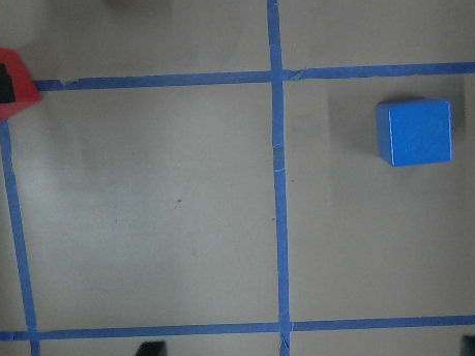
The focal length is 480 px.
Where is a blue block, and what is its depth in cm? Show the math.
Position in the image: (414, 134)
Endpoints: (378, 135), (450, 129)
Span in the image = √((450 - 378)² + (135 - 129)²) = 72 px
Real span ≈ 5.9 cm
Depth = focal length × real span / span in the image = 480 × 5.9 / 72 = 39.3 cm
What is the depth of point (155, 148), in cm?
43.4
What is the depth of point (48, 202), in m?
0.44
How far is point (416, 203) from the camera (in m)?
0.44
